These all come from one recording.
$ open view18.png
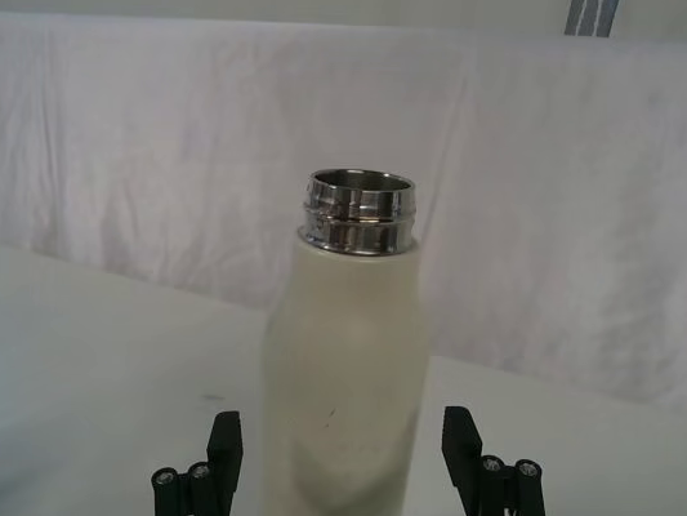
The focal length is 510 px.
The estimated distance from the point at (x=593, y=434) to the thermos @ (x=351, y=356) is 13.6 in.
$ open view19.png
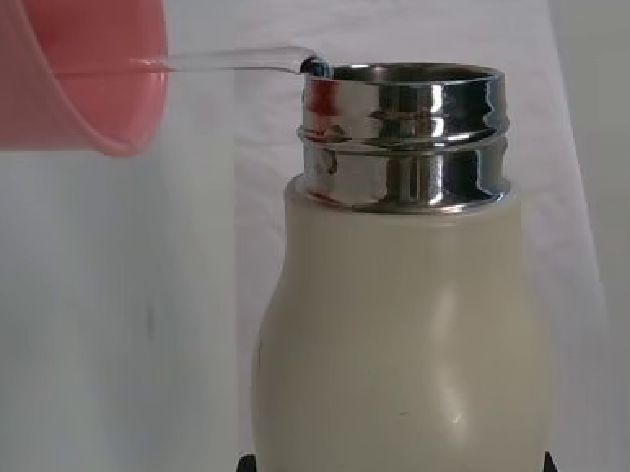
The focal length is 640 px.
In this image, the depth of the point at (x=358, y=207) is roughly 4.8 in.
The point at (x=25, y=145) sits 5.0 in from the camera.
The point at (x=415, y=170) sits 4.6 in from the camera.
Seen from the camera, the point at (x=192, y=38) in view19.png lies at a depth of 18.8 in.
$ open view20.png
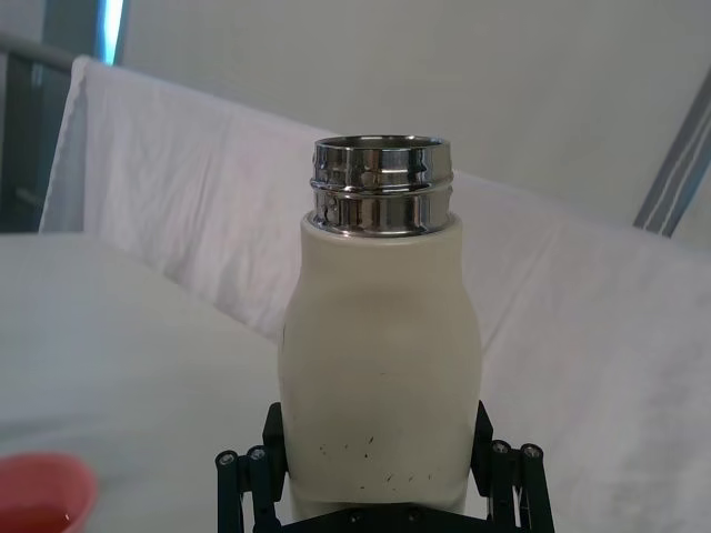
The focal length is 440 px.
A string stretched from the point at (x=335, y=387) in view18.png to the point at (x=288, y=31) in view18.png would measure 18.9 in.
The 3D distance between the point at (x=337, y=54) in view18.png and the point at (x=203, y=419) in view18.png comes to 14.9 in.
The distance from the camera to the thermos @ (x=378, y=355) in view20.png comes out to 4.9 in.
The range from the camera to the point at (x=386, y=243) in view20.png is 4.6 in.
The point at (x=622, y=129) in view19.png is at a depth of 32.3 in.
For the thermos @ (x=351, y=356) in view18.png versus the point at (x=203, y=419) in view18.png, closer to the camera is the thermos @ (x=351, y=356) in view18.png.
